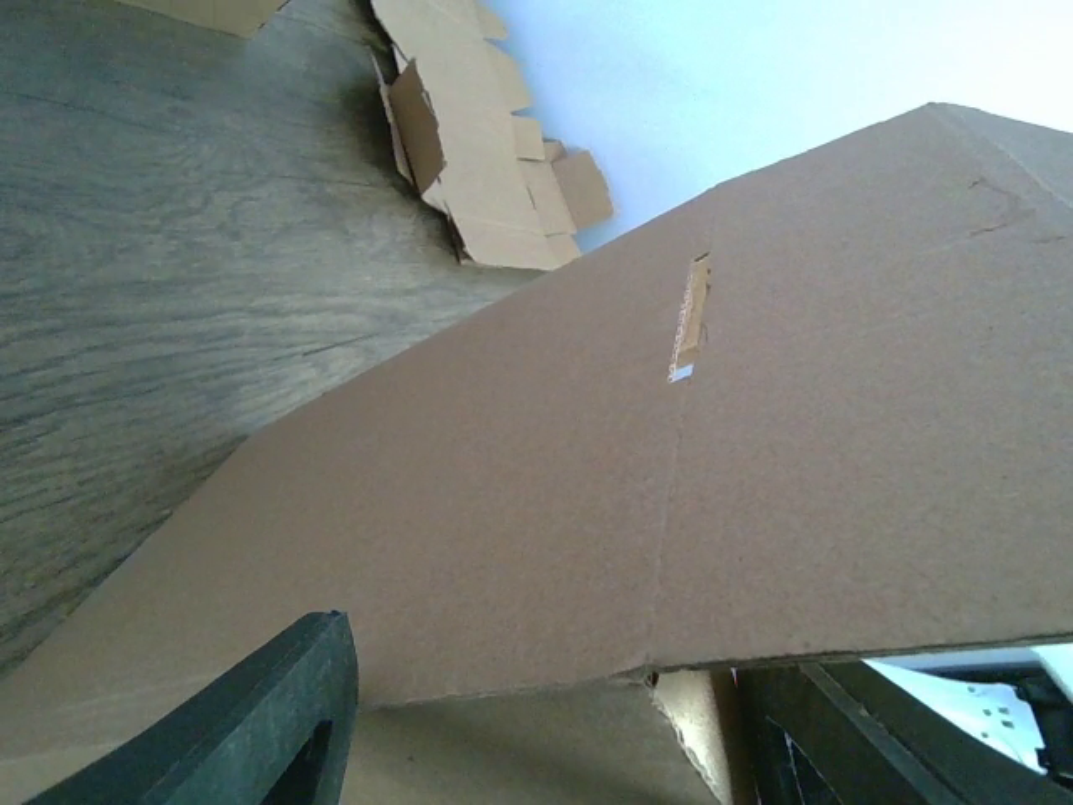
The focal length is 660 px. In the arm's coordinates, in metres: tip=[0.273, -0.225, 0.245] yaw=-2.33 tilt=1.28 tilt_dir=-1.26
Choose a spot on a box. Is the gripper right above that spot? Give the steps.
Box: pixel (768, 431)
Where the gripper would land: (165, 703)
Error right in the picture ≈ 0.001 m
Error up in the picture ≈ 0.025 m
Picture right, in the arm's axes = (cos(yaw), sin(yaw)) = (cos(-2.33), sin(-2.33)) = (-0.688, -0.725)
Picture up, in the arm's axes = (-sin(yaw), cos(yaw)) = (0.725, -0.688)
Move = error right × picture right + error up × picture up = 0.001 × (-0.688, -0.725) + 0.025 × (0.725, -0.688) = (0.017, -0.018) m
New position = tip + move = (0.273, -0.225) + (0.017, -0.018) = (0.290, -0.243) m
Distance to move = √(0.017² + (-0.018)²) = 0.025 m
Lined up (within 0.02 m)? 0.025 ≥ 0.02, so no
